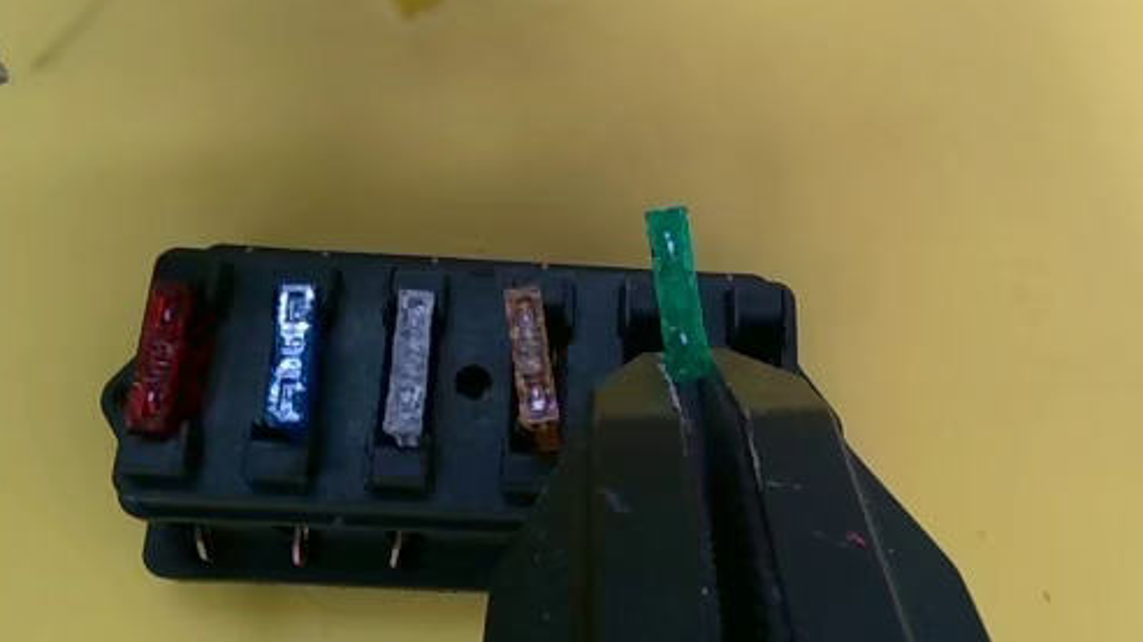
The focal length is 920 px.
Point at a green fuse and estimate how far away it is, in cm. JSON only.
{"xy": [675, 297], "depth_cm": 10.1}
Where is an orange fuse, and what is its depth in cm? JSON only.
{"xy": [534, 365], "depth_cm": 12.1}
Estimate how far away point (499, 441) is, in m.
0.122
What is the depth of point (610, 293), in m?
0.131
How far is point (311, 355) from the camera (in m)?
0.121
